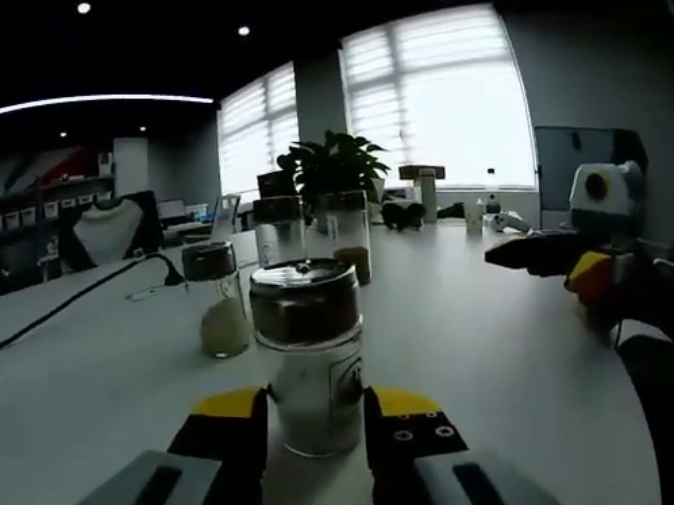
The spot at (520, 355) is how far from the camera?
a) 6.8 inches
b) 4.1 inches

a

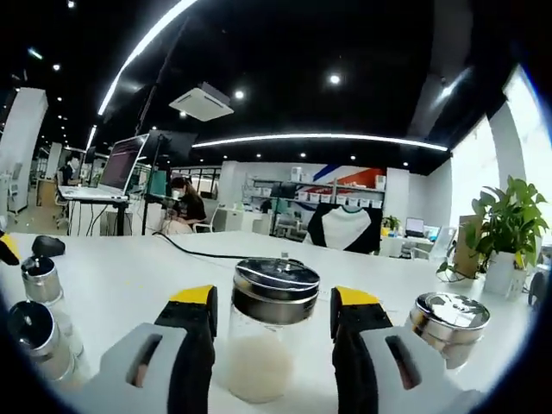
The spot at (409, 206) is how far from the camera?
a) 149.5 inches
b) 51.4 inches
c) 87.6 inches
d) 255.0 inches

a

